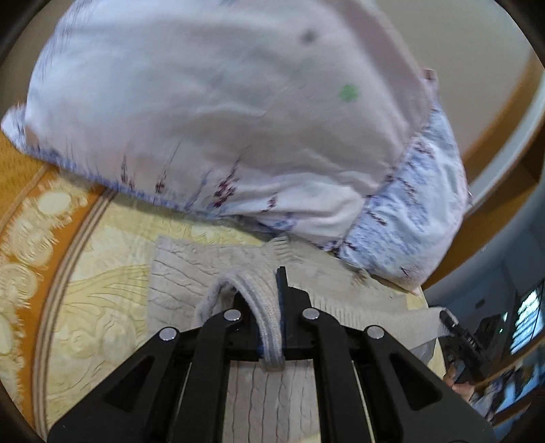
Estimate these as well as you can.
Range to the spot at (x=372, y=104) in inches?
7.0 inches
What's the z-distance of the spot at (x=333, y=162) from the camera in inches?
9.0 inches
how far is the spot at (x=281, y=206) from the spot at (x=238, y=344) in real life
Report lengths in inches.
7.1 inches
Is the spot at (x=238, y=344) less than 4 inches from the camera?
yes
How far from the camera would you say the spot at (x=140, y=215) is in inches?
7.5 inches
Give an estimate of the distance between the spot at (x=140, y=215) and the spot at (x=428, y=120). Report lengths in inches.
18.2 inches
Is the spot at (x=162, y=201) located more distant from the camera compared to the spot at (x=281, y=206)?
no
